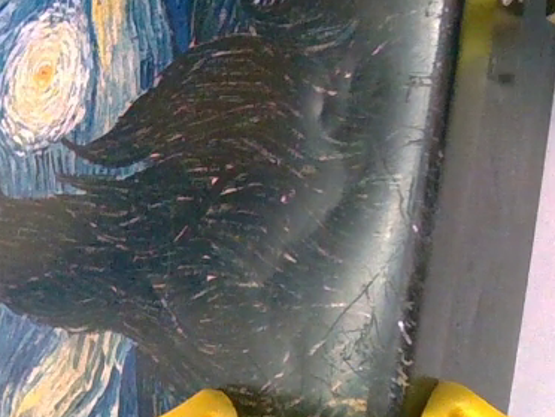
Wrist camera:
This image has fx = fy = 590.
Operator: Which has the lower depth value, the spot at [378, 407] or the spot at [172, 18]?
Robot: the spot at [378, 407]
Operator: How far back from the lens is the spot at [312, 201]?
Robot: 76 mm
Operator: What distance is the spot at [302, 332] from the camera at?
Robot: 75 mm
Operator: Check whether the distance from the camera to the spot at [361, 217] exceeds 97 mm.
Robot: no
Operator: Distance, the spot at [302, 332] to the spot at [172, 18]?
Robot: 53 mm
Operator: what depth is the spot at [220, 359] at
Robot: 83 mm
Operator: Give the depth of the spot at [202, 251] relative to the camera.
Robot: 87 mm
Operator: Quick check: how far is the spot at [361, 217] from the spot at [312, 201]?
Robot: 8 mm
